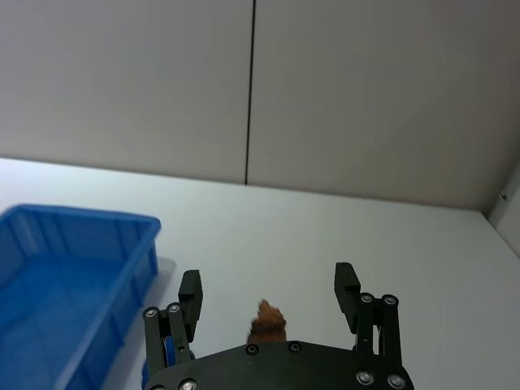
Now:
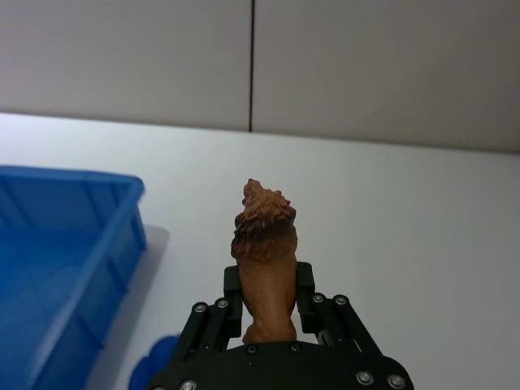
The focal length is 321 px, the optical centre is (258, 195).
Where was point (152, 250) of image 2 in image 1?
[161, 276]
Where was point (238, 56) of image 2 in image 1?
[237, 125]
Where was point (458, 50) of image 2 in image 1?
[407, 126]
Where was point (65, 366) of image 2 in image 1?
[100, 350]
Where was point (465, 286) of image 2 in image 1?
[407, 311]
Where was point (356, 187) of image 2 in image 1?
[329, 231]
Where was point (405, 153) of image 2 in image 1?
[373, 205]
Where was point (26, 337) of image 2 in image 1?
[66, 336]
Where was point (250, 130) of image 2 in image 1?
[246, 183]
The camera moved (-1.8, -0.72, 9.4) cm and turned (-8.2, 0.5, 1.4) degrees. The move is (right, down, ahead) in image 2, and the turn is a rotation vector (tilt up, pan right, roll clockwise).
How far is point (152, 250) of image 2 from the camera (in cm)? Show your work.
In image 1: (161, 276)
Lens distortion: small
Corrected for the turn = (161, 276) rotated by (8.2, -0.5, -1.4) degrees = (162, 231)
Disparity in y = 231 − 250 = -19 px
Pixels from centre = 231 − 195 = 36 px
Depth = (focal length × move down − pixels from centre × move ahead) / disparity = (321 × (-0.72) − 36 × 9.4) / (-19) = (-231.12 − 338.4) / (-19) = -569.52 / (-19) = 30.0 cm
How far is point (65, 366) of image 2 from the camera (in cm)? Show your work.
In image 1: (100, 350)
Lens distortion: small
Corrected for the turn = (100, 350) rotated by (8.2, -0.5, -1.4) degrees = (109, 301)
Disparity in y = 301 − 366 = -65 px
Pixels from centre = 301 − 195 = 106 px
Depth = (focal length × move down − pixels from centre × move ahead) / disparity = (321 × (-0.72) − 106 × 9.4) / (-65) = (-231.12 − 996.4) / (-65) = -1227.52 / (-65) = 18.9 cm
